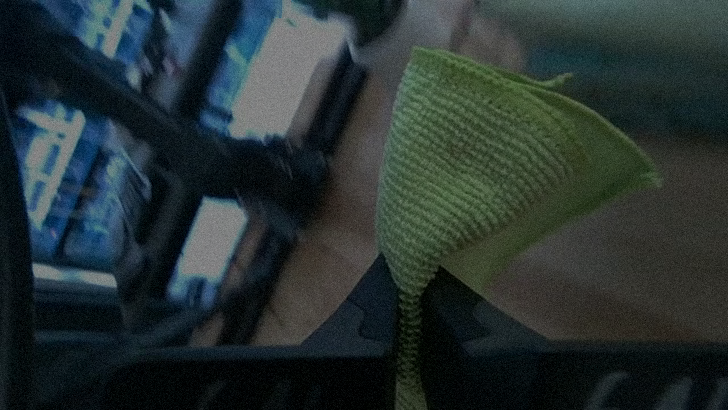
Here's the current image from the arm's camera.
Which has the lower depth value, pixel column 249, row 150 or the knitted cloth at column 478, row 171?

the knitted cloth at column 478, row 171

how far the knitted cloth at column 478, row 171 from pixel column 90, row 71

about 50.7 cm

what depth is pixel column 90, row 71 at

about 42.4 cm

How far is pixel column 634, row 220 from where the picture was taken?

about 25.0 cm

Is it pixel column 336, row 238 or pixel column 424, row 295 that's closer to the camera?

pixel column 424, row 295

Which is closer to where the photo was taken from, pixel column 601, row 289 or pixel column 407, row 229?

pixel column 407, row 229

